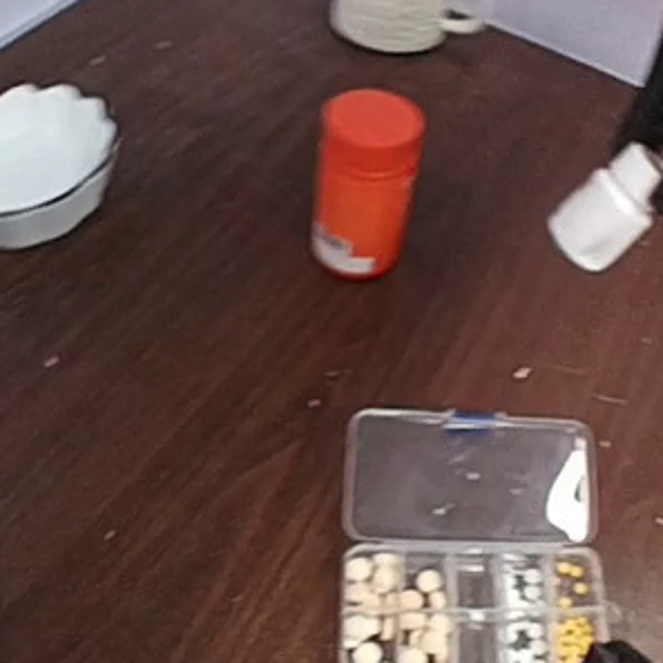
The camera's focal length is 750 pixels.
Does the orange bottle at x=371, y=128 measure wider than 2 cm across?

yes

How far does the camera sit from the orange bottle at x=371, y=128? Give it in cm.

38.7 cm

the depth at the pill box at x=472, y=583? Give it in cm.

33.6 cm

